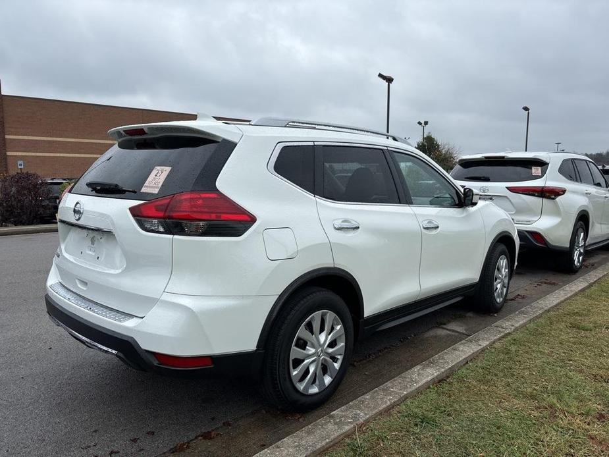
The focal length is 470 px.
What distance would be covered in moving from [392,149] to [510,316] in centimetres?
212

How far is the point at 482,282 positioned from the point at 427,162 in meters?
1.42

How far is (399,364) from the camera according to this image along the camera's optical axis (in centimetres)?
372

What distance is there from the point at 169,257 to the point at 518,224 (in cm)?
552

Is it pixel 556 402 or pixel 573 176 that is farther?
pixel 573 176

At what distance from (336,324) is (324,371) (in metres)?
0.32

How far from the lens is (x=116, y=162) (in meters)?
3.09

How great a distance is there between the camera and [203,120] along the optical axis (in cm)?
294

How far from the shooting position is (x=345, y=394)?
3221mm

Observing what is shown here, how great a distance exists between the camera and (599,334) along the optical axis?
13.8ft

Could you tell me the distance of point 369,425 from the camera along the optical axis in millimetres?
2750

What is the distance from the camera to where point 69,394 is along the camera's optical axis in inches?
128

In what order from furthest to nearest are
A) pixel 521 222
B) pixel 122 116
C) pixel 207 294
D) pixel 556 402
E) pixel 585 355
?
pixel 122 116 → pixel 521 222 → pixel 585 355 → pixel 556 402 → pixel 207 294

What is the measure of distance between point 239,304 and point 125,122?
44.3 m

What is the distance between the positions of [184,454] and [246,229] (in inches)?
50.3

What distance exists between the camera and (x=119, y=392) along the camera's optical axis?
3.30 m

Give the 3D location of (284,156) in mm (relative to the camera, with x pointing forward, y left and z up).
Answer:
(2893, 125, 441)

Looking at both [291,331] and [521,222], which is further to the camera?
[521,222]

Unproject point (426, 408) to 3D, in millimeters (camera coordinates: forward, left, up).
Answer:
(2930, -758, -1115)

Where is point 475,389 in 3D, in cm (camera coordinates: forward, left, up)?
(318, -114, -108)

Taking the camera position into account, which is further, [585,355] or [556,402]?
[585,355]

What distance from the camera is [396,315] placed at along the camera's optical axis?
3604 mm

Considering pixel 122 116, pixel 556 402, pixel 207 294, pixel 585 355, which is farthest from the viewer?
pixel 122 116
